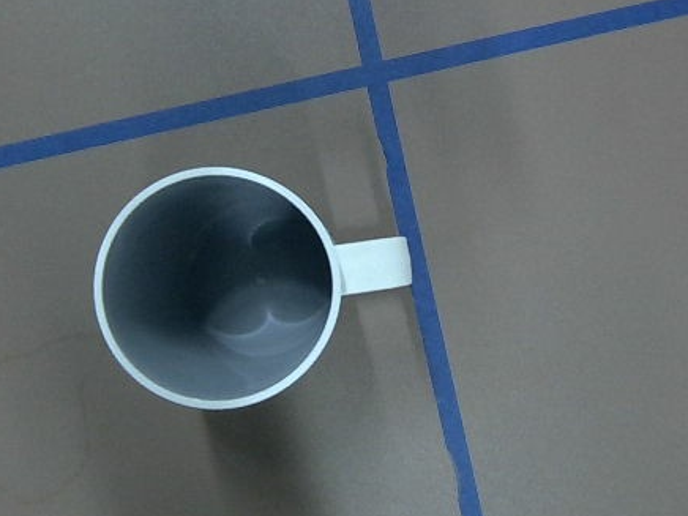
what is distance of the spot at (352, 168) to the camera
Report lengths in cm. Answer in a sentence. I'd say 34.4 cm.
What depth does the camera see the spot at (27, 125) at (cm)? Tell me briefly. 35.2 cm or so.
Checking: how far is the spot at (576, 292) from the spot at (218, 365) (cm)? Answer in a sentence. That's roughly 16.8 cm.
Is the spot at (426, 403) at less than 60 cm from the camera? yes
How much is the distance from the spot at (519, 343) to the spot at (426, 403) (cm)? Tell me briefly. Roughly 5.3 cm.
Can you tell how far the spot at (519, 343) is from the camera (cm)? Tell me briefly. Roughly 34.2 cm.
What's the distance to the spot at (553, 27) from the camera position (cm)? Answer in a sentence. It's roughly 33.7 cm from the lens.
